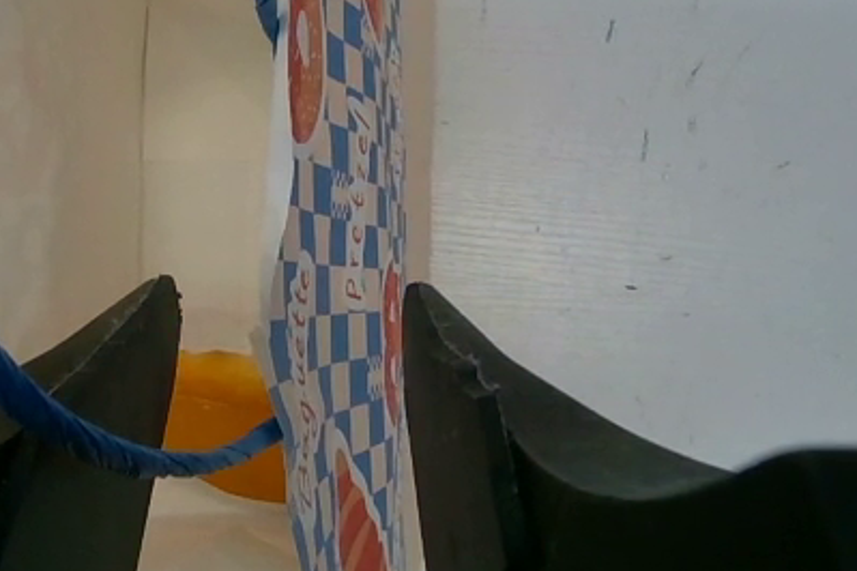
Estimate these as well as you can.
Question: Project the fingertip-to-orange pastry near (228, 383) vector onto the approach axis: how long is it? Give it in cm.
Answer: Looks like 10.6 centimeters.

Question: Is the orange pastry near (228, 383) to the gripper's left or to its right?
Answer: Pretty sure it's left.

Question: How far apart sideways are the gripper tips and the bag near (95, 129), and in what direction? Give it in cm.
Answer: 8.7 centimeters to the left or so.

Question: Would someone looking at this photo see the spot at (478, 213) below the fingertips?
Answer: No.

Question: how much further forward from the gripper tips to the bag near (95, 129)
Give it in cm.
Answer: I'd say 15.9 centimeters.

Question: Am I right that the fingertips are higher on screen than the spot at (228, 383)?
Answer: Yes.

